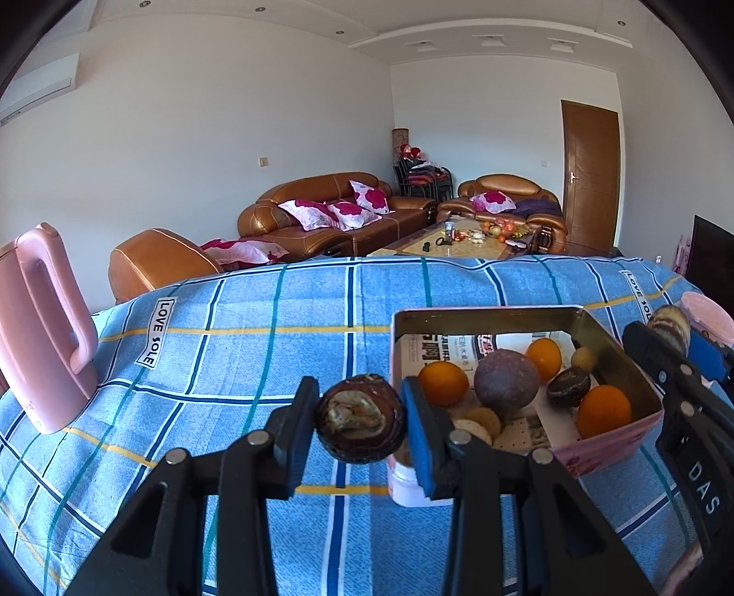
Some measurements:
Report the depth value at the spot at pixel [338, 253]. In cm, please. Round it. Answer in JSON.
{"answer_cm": 200}
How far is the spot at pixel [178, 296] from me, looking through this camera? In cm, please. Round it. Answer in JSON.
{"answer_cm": 30}
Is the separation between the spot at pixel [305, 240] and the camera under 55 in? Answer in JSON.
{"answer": false}
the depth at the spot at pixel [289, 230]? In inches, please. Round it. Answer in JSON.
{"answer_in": 83}
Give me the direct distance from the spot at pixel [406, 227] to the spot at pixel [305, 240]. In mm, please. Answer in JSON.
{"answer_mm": 1241}
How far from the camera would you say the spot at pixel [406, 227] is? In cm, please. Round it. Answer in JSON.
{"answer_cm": 270}
